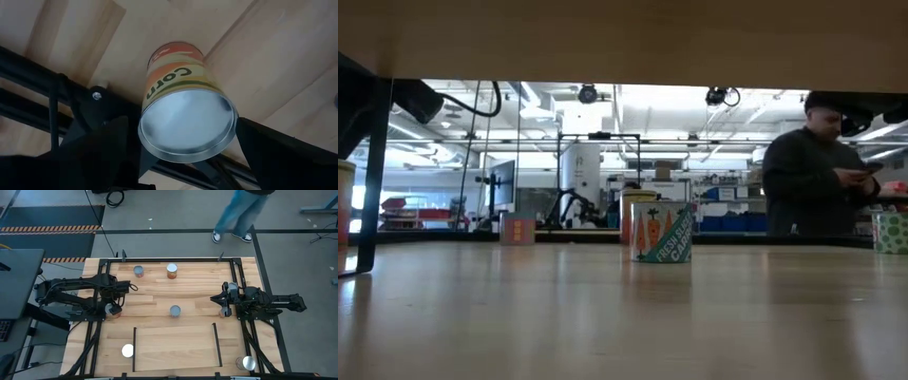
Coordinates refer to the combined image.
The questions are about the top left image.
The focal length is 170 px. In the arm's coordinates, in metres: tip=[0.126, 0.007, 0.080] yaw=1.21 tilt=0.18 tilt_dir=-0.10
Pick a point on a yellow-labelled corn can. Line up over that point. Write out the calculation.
Yellow-labelled corn can: at (184, 114)
Going straight down, the gripper lands at: (185, 122)
Offset right in the picture ≈ 0.000 m
Offset up in the picture ≈ 0.006 m
Picture right, in the arm's axes = (cos(yaw), sin(yaw)) = (cos(1.21), sin(1.21)) = (0.353, 0.936)
Picture up, in the arm's axes = (-sin(yaw), cos(yaw)) = (-0.936, 0.353)
Move = offset right × picture right + offset up × picture up = 0.000 × (0.353, 0.936) + 0.006 × (-0.936, 0.353) = (-0.006, 0.002) m
Target = tip + move = (0.126, 0.007) + (-0.006, 0.002) = (0.120, 0.009) m
Distance to move = √((-0.006)² + 0.002²) = 0.006 m
Lined up already (within 0.02 m)? 0.006 < 0.02, so yes
